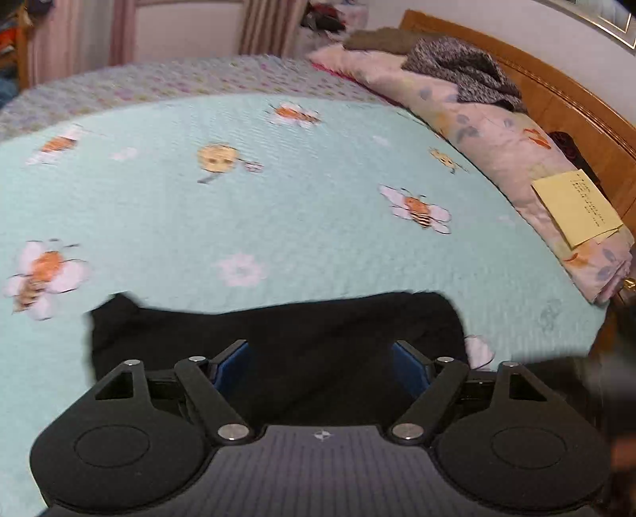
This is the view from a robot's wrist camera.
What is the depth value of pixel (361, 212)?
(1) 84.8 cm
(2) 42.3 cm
(2)
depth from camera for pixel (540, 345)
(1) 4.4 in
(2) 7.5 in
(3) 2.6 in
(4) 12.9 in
(4)
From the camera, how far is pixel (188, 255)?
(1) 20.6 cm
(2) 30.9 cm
(2)
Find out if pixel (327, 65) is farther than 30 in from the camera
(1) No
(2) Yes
(2)
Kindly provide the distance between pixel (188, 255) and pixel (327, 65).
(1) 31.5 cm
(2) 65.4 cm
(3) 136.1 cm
(3)
